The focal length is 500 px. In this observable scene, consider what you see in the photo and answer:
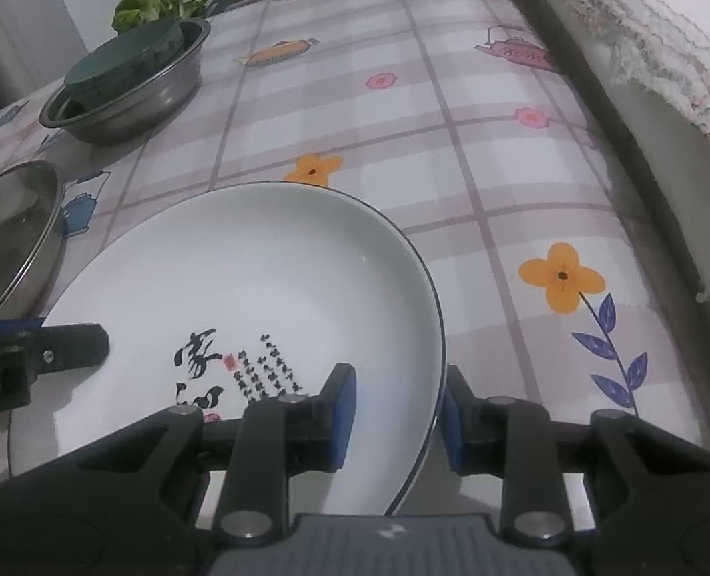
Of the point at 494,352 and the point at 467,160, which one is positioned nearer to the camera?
the point at 494,352

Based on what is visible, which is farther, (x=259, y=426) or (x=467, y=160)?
(x=467, y=160)

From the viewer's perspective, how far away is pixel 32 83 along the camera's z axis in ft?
4.76

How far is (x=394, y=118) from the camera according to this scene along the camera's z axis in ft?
0.95

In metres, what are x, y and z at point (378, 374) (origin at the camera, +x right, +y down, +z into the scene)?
(0.007, 0.027, 0.157)

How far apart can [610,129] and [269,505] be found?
0.30 m

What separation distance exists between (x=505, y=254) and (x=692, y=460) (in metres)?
0.15

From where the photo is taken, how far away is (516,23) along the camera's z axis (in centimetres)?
36.0

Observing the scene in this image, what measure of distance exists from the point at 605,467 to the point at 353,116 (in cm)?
27.0

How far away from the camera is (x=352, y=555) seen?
0.175 feet

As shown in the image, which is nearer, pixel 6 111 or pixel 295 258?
pixel 295 258

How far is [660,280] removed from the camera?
0.629 ft

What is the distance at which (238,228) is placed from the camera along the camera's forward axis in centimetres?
20.2

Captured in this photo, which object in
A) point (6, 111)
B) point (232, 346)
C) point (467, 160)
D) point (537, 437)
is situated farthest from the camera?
point (6, 111)

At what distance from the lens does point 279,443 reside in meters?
0.08

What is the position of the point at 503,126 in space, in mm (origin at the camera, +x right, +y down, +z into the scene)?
(83, -91, 262)

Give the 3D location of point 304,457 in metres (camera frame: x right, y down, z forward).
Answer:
(-0.010, 0.033, 0.094)

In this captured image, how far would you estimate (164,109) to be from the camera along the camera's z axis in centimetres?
36.1

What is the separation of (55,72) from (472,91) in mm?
1894

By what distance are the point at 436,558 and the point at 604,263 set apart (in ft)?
0.59

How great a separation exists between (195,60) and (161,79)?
0.164 ft

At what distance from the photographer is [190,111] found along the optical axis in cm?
36.9

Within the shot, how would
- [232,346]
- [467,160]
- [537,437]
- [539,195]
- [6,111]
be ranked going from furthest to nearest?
[6,111], [467,160], [539,195], [232,346], [537,437]
